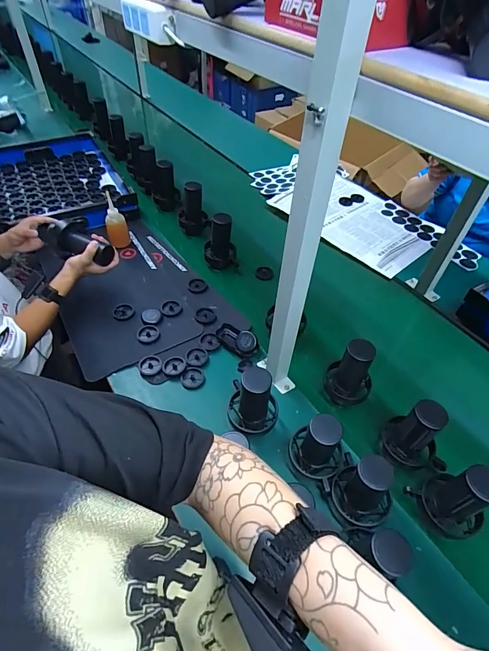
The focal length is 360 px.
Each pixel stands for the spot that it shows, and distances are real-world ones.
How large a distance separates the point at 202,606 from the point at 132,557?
0.110m

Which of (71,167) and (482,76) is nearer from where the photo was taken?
(482,76)

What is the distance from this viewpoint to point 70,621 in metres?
0.187

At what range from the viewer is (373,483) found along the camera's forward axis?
0.519 metres

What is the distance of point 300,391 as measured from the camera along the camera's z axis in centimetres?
80.9

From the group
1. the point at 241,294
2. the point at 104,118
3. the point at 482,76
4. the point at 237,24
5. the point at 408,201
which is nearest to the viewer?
the point at 482,76

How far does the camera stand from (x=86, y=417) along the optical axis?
25.9 cm

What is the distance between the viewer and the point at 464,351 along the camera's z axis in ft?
3.235

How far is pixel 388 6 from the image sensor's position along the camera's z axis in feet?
1.253

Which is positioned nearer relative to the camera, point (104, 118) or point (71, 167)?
point (71, 167)

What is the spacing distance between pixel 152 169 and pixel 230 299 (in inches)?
23.24

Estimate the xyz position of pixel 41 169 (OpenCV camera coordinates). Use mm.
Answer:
(-814, -629, 1435)

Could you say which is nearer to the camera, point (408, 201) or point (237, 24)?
point (237, 24)

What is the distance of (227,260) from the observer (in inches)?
41.49

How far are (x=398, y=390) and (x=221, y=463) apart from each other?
3.093ft

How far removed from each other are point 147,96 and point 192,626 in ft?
8.352

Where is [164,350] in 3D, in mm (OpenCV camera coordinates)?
(-196, 61, 869)

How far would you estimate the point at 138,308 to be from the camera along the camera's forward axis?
94.2 cm

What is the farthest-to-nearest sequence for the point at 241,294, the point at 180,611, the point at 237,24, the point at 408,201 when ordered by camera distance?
the point at 408,201 → the point at 241,294 → the point at 237,24 → the point at 180,611

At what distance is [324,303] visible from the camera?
124.1 cm

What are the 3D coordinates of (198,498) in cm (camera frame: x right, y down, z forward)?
(-3.9, 14.4, 29.8)

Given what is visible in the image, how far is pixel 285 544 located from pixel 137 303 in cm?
80.0

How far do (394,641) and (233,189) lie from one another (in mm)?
1599
